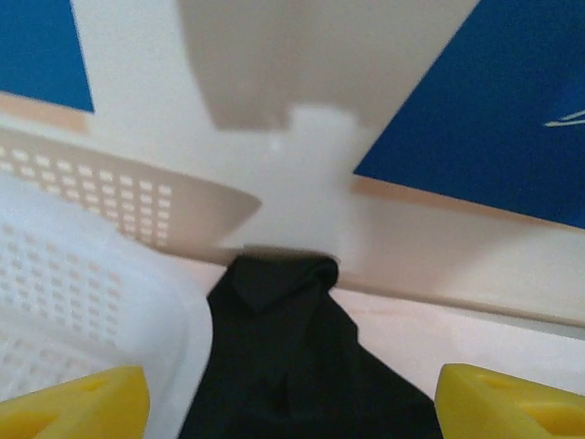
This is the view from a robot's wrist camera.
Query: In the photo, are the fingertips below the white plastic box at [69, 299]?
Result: yes
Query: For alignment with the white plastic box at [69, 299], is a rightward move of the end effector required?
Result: no
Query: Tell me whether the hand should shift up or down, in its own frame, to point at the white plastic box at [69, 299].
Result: down
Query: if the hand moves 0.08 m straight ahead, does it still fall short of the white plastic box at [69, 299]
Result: yes
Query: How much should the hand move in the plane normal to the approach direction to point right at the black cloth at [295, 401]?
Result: 0.4 cm to the right and 13.0 cm down
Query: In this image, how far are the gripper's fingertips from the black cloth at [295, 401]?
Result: 17.2 cm
